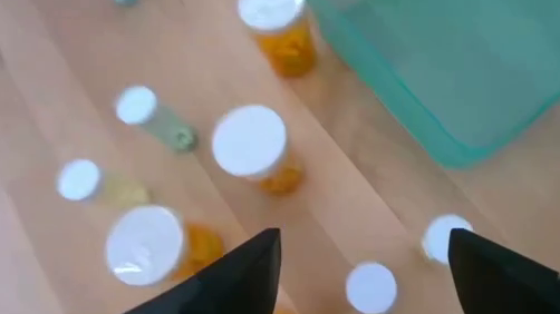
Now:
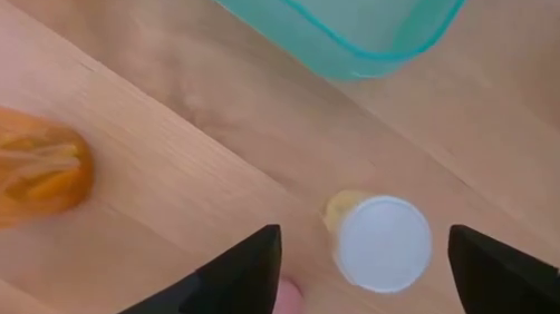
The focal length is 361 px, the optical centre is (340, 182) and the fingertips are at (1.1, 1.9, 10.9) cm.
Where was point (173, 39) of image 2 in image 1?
[363, 125]
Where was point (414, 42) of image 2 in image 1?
[492, 141]
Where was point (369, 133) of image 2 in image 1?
[458, 202]
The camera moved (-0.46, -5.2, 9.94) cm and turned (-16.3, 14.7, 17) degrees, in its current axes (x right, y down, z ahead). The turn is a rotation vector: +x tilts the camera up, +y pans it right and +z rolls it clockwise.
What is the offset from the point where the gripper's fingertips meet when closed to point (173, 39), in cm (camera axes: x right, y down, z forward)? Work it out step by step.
In image 1: (363, 125)
Lens distortion: small
Corrected for the turn = (363, 125) rotated by (16.3, -14.7, -17) degrees = (231, 20)
Shift in x = 231 - 173 = 58 px
Pixels from centre = 231 - 340 = -109 px
Depth = (focal length × move right - pixels from centre × move ahead) / shift = (361 × (-0.46) - (-109) × 9.94) / 58 = (-166.06 - (-1083.46)) / 58 = 917.4 / 58 = 15.8 cm
Right of the camera = (x - centre x) × depth / focal length = (173 - 340) × 15.8 / 361 = -7.3 cm
Down from the camera = (y - centre y) × depth / focal length = (39 - 182) × 15.8 / 361 = -6.3 cm
Offset = (right, down, depth) - fingertips = (-7.3, -6.3, 15.8) - (1.1, 1.9, 10.9) = (-8.4, -8.2, 4.9) cm
Is that point where the fingertips would close? no
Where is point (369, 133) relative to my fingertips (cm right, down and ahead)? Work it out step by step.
In image 1: (458, 202)
Lens distortion: small
Corrected for the turn = (458, 202) rotated by (16.3, -14.7, -17) degrees = (350, 78)
Shift in y = 78 - 133 = -55 px
Pixels from centre = 78 - 182 = -104 px
Depth = (focal length × move down - pixels from centre × move ahead) / shift = (361 × (-5.2) - (-104) × 9.94) / (-55) = (-1877.2 - (-1033.76)) / (-55) = -843.44 / (-55) = 15.3 cm
Right of the camera = (x - centre x) × depth / focal length = (369 - 340) × 15.3 / 361 = 1.2 cm
Down from the camera = (y - centre y) × depth / focal length = (133 - 182) × 15.3 / 361 = -2.1 cm
Offset = (right, down, depth) - fingertips = (1.2, -2.1, 15.3) - (1.1, 1.9, 10.9) = (0.1, -4.0, 4.4) cm
Is that point where the fingertips would close? no
